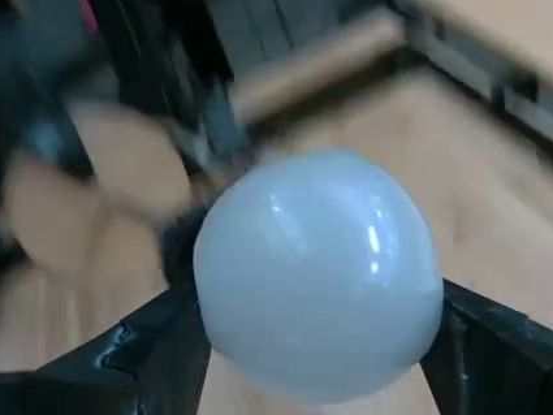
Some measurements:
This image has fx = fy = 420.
Prompt: The white lightbulb at [311, 271] is how far from the camera?
Response: around 3 inches

Prompt: I'm wondering how far the surface at [160, 311] is from the white lightbulb at [311, 271].
Response: around 1 inch

Prompt: Farther one, the surface at [237, 224] or the surface at [384, 147]?
Response: the surface at [384, 147]

Prompt: Give me the depth of the surface at [160, 311].
Response: around 3 inches

Prompt: Which is closer: the surface at [18, 272], the surface at [232, 348]?
Response: the surface at [232, 348]

Prompt: What distance is the surface at [9, 318] from the camera at?
Response: around 22 inches

Prompt: Guess how far the surface at [483, 316] is from the lens.
Response: around 3 inches

